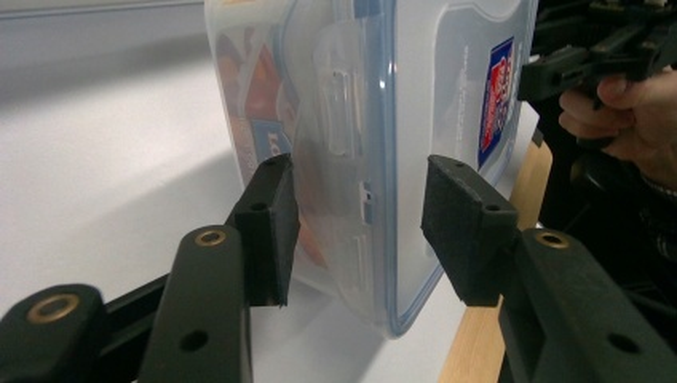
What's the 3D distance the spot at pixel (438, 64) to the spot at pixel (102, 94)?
That's roughly 145 mm.
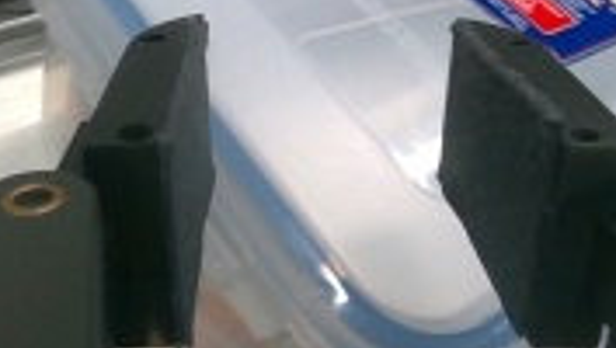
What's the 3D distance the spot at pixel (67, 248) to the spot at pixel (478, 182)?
That's roughly 62 mm.
